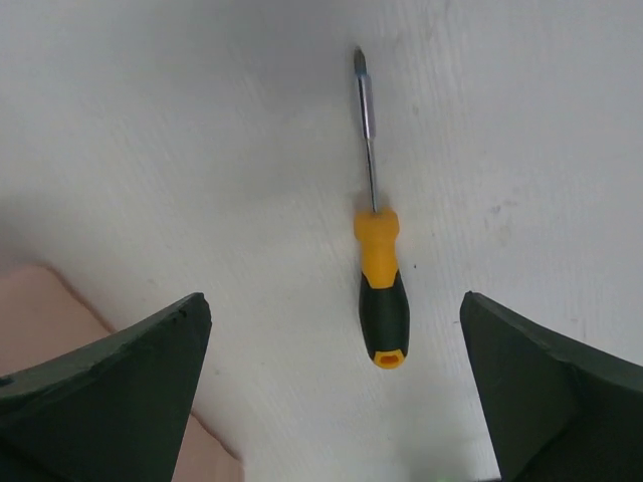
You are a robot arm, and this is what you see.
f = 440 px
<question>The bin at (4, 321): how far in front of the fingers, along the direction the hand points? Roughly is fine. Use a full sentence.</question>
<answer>In the pointing direction, the distance still to close between the jaws and the bin at (4, 321) is 3 centimeters.</answer>
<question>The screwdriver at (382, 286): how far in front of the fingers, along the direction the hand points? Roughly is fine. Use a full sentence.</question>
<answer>In the pointing direction, the distance still to close between the jaws and the screwdriver at (382, 286) is 7 centimeters.</answer>
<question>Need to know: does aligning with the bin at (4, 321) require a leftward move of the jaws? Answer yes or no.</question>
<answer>Yes</answer>
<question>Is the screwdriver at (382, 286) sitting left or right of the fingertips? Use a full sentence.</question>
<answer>In this image, the screwdriver at (382, 286) sits on the gripper's right.</answer>
